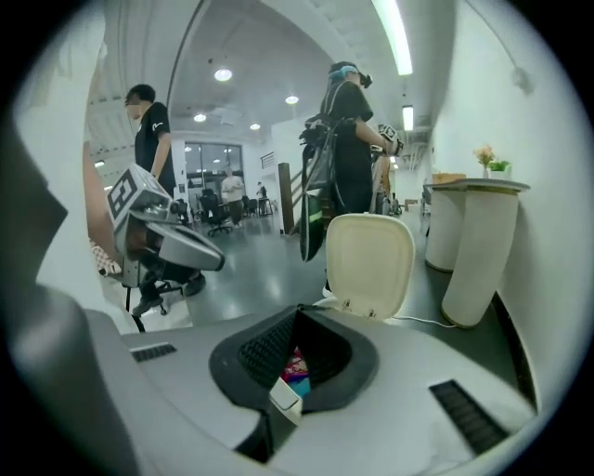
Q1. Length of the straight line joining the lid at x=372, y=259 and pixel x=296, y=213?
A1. Around 2600 mm

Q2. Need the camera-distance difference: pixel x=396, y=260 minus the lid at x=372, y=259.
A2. Around -41 mm

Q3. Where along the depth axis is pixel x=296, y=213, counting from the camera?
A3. Around 2825 mm

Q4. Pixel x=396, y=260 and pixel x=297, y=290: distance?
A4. Around 965 mm

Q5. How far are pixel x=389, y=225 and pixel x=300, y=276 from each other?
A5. Around 1144 mm

